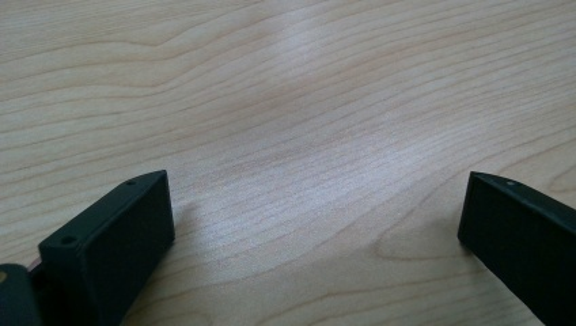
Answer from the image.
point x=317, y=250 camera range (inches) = 3.7
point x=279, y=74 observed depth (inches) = 5.0
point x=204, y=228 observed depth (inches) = 3.8
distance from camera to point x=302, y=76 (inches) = 5.0
